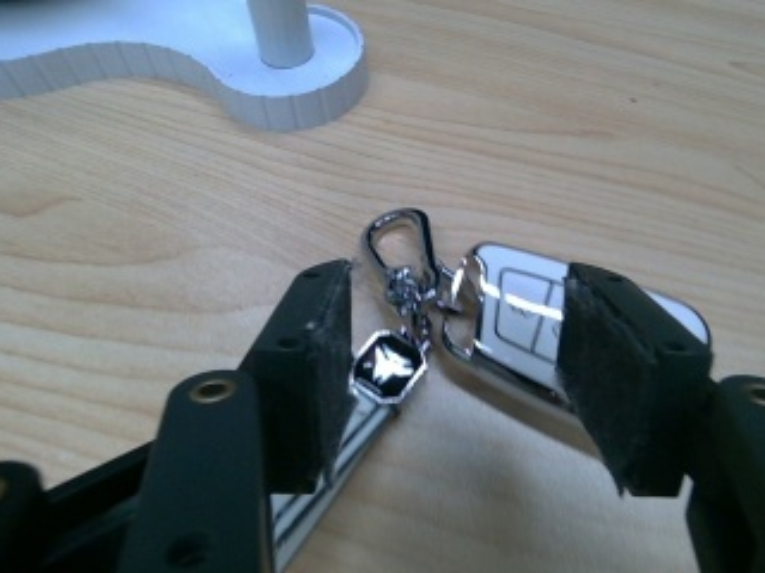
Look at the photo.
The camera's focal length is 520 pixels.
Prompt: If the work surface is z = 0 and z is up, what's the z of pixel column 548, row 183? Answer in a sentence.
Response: Its height is 0 millimeters.

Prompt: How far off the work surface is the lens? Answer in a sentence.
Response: It's 132 millimeters up.

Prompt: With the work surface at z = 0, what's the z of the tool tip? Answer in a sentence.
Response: I'd estimate 33 millimeters.

